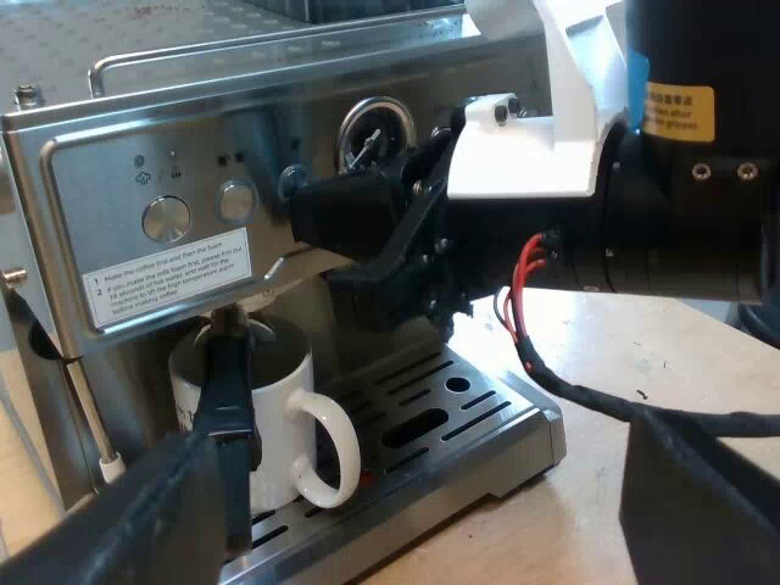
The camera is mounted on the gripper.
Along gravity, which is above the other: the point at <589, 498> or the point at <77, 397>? It's the point at <77, 397>.
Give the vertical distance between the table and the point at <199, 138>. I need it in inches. It's 12 in up.
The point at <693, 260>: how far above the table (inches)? Its height is 12 in.
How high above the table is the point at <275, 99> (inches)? It's 12 in up.
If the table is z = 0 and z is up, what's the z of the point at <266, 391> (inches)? It's 6 in up.
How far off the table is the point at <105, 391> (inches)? Its height is 5 in.
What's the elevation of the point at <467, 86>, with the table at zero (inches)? It's 12 in up.
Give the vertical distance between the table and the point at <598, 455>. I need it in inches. It's 0 in up.
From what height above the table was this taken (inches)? The camera is at 16 in.
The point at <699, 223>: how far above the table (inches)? It's 12 in up.
